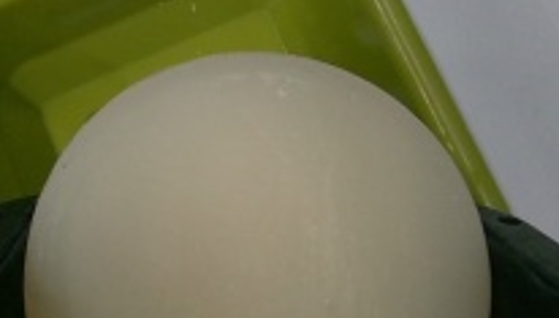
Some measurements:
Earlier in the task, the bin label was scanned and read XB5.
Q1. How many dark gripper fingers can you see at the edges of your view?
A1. Two dark fingers are visible, one on each side.

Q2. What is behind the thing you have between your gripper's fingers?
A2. A green plastic container is behind it.

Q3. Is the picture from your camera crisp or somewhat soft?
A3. It is somewhat soft, with little fine detail.

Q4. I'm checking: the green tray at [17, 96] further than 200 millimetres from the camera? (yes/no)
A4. no

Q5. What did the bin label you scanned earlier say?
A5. The bin label said XB5.

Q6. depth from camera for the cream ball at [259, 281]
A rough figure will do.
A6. around 65 millimetres

